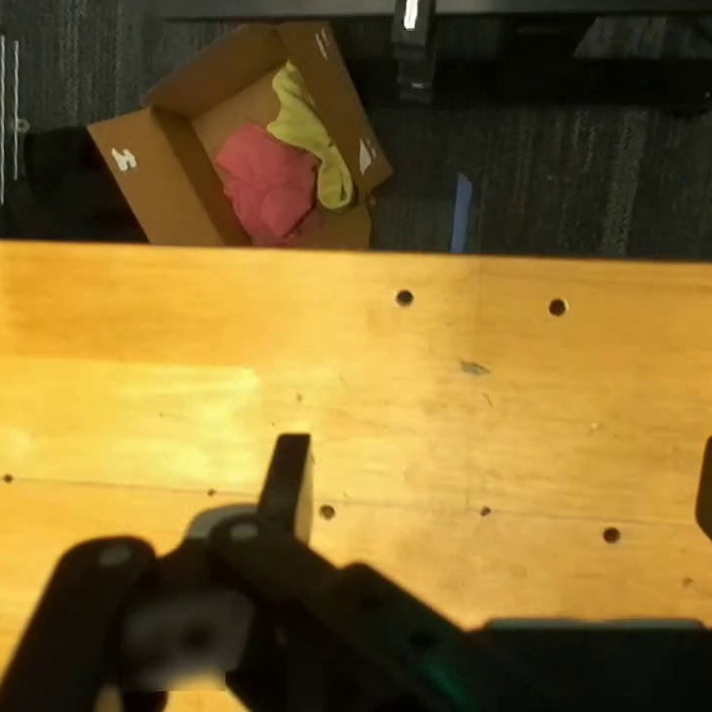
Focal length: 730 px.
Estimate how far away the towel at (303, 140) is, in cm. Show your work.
True span ≈ 25.5 cm
Opposite edges: (272, 80), (338, 208)
Apparent span = √((338 − 272)² + (208 − 80)²) = 144 px
Depth = focal length × true span ÷ apparent span = 730 × 25.5 ÷ 144 = 129.3 cm
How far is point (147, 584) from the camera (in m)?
0.10
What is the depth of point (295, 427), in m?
0.42
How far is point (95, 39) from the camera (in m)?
1.35
